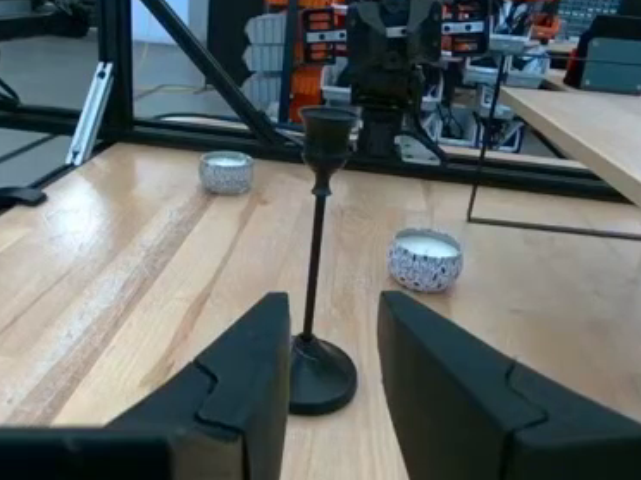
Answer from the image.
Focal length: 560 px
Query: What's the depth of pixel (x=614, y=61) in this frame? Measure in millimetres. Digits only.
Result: 2085
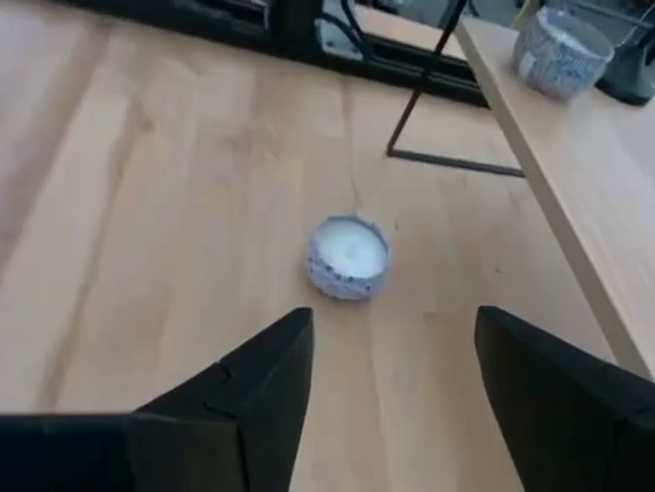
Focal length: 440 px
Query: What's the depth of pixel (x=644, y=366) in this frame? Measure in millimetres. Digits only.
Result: 176
